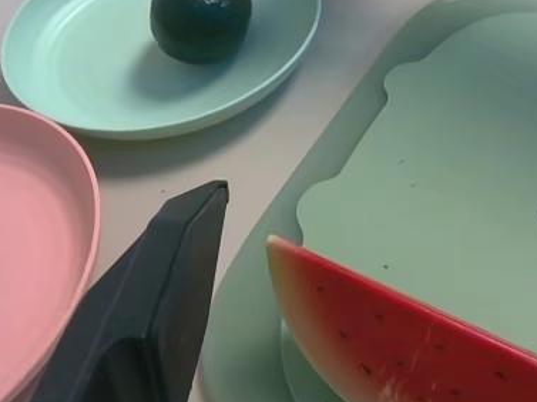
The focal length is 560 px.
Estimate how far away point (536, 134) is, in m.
0.287
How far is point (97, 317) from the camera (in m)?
0.081
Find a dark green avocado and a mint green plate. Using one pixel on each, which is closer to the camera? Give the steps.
Dark green avocado: pixel (202, 0), depth ≈ 30.4 cm
Mint green plate: pixel (81, 57), depth ≈ 34.0 cm
Depths: 30.4 < 34.0
Closer: dark green avocado
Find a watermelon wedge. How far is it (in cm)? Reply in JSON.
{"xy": [423, 374], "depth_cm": 16.9}
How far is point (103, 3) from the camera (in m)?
0.371
